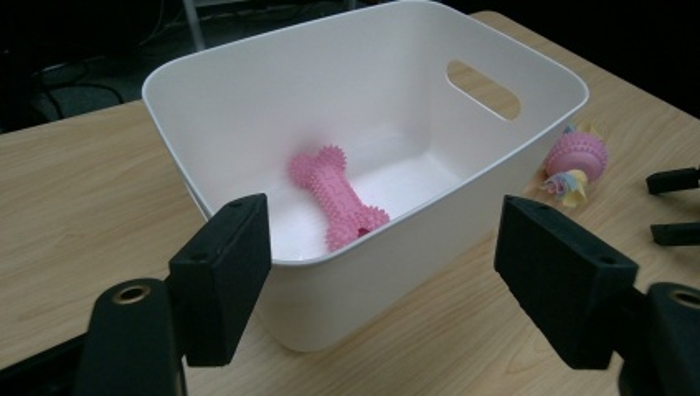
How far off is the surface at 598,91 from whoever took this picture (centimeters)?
Looks like 51.4 centimeters.

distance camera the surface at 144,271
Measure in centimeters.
29.4 centimeters, roughly.

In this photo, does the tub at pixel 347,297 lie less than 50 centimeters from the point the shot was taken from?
yes

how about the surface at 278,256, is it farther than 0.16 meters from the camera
yes

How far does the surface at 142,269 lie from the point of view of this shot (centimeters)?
Its depth is about 29.5 centimeters.

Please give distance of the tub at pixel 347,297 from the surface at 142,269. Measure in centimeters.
Just about 19.6 centimeters.

